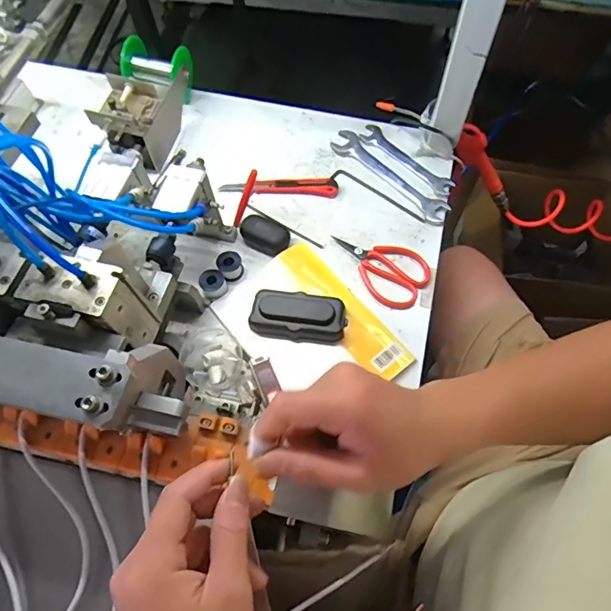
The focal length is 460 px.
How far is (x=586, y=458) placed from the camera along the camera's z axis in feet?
0.944

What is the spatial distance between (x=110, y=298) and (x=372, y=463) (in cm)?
22.6

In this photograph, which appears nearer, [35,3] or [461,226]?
[461,226]

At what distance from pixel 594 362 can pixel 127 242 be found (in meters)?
0.523

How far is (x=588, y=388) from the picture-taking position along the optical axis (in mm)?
345

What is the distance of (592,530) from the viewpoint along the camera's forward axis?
242mm

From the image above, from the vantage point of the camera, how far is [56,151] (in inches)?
26.47

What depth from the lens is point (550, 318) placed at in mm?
915

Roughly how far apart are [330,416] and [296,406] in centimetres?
2.1

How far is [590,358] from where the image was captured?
362mm

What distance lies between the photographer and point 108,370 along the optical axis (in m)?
0.292

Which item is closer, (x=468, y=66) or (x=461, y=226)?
(x=468, y=66)

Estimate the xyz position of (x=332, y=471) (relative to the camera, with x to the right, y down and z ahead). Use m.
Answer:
(0.016, 0.097, 0.262)

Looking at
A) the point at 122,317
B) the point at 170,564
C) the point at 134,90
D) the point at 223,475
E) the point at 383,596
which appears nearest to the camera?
the point at 170,564

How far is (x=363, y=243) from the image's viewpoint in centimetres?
58.3

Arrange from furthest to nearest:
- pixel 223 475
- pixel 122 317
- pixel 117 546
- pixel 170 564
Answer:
pixel 122 317 > pixel 117 546 > pixel 223 475 > pixel 170 564

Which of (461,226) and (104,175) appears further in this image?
(461,226)

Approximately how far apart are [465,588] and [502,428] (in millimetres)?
121

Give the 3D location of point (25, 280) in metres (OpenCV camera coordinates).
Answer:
(-0.210, -0.018, 0.356)

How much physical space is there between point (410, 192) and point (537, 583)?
475mm

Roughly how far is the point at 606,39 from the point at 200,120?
0.799 m

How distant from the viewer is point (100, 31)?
1539 mm

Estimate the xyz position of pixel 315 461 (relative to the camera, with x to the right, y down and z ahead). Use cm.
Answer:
(0.6, 9.1, 26.4)
